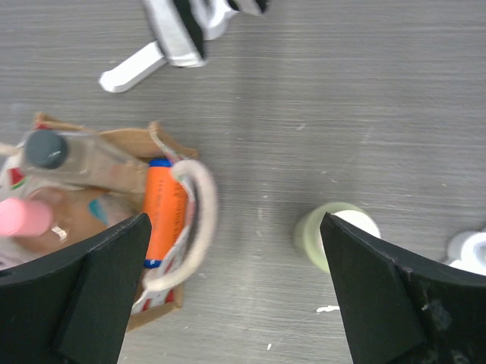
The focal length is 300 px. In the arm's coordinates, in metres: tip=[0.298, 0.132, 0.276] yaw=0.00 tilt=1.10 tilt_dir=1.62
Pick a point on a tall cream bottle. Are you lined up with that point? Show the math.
Tall cream bottle: at (313, 236)
Where the gripper would land if it went straight down: (258, 240)
Gap right in the picture ≈ 0.056 m
Gap up in the picture ≈ -0.002 m
Picture right, in the arm's axes = (cos(yaw), sin(yaw)) = (cos(0.00), sin(0.00)) = (1.000, 0.000)
Picture up, in the arm's axes = (-sin(yaw), cos(yaw)) = (0.000, 1.000)
Move = gap right × picture right + gap up × picture up = 0.056 × (1.000, 0.000) + (-0.002) × (0.000, 1.000) = (0.056, -0.002) m
Goal = tip + move = (0.298, 0.132) + (0.056, -0.002) = (0.354, 0.130) m
Distance to move = √(0.056² + (-0.002)²) = 0.056 m
Lined up (within 0.02 m)? 0.056 ≥ 0.02, so no
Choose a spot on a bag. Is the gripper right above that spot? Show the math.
Bag: at (115, 141)
Where the gripper would land if it went straight down: (258, 240)
Gap right in the picture ≈ -0.142 m
Gap up in the picture ≈ 0.099 m
Picture right, in the arm's axes = (cos(yaw), sin(yaw)) = (cos(0.00), sin(0.00)) = (1.000, 0.000)
Picture up, in the arm's axes = (-sin(yaw), cos(yaw)) = (0.000, 1.000)
Move = gap right × picture right + gap up × picture up = -0.142 × (1.000, 0.000) + 0.099 × (0.000, 1.000) = (-0.142, 0.099) m
Goal = tip + move = (0.298, 0.132) + (-0.142, 0.099) = (0.156, 0.231) m
Distance to move = √((-0.142)² + 0.099²) = 0.173 m
Lined up (within 0.02 m)? 0.173 ≥ 0.02, so no
